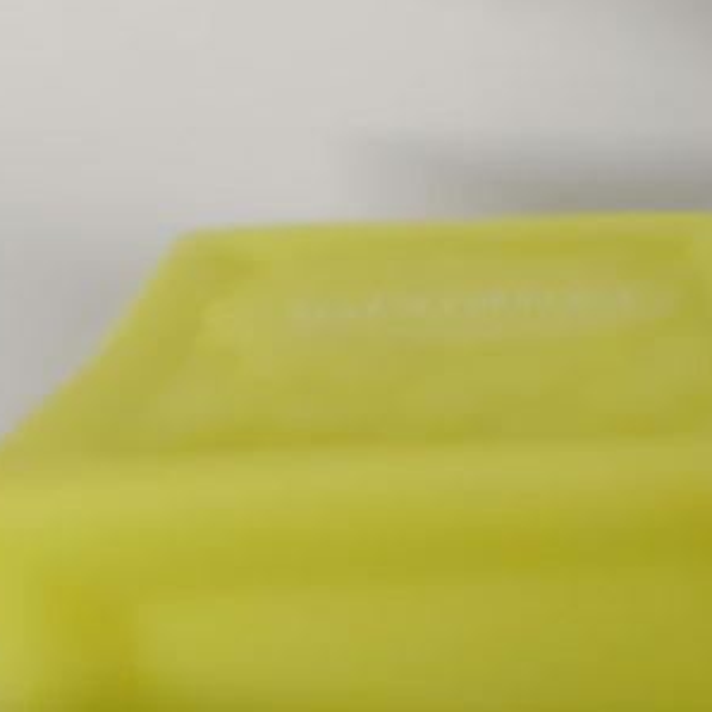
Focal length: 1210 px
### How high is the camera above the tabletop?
about 15.7cm

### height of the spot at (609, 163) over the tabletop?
about 0.0cm

